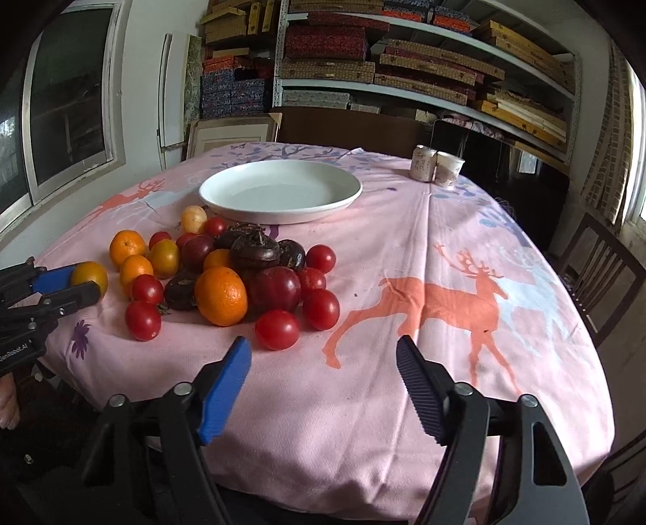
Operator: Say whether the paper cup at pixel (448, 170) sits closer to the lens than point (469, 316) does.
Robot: No.
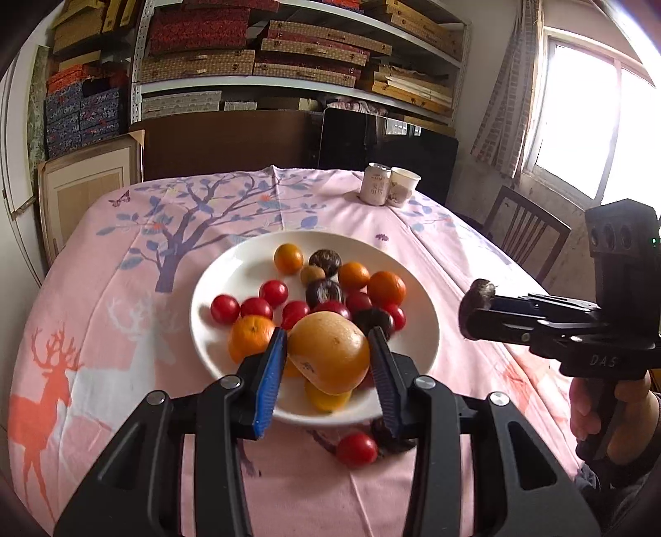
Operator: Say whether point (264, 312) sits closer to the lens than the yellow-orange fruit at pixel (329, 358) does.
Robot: No.
